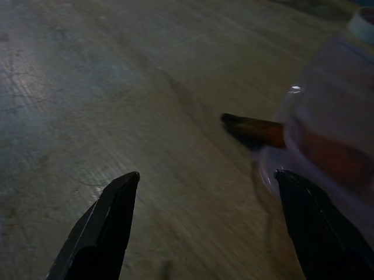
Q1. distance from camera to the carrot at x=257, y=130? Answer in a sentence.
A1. The camera sees the carrot at x=257, y=130 at a depth of 19.8 centimetres.

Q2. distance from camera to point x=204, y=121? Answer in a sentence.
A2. The camera sees point x=204, y=121 at a depth of 21.4 centimetres.

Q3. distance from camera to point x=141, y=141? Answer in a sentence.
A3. The camera sees point x=141, y=141 at a depth of 19.3 centimetres.

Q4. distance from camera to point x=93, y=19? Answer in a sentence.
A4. The camera sees point x=93, y=19 at a depth of 32.3 centimetres.

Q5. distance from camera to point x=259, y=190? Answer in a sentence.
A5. The camera sees point x=259, y=190 at a depth of 17.5 centimetres.

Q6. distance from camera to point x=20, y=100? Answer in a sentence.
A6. The camera sees point x=20, y=100 at a depth of 21.3 centimetres.

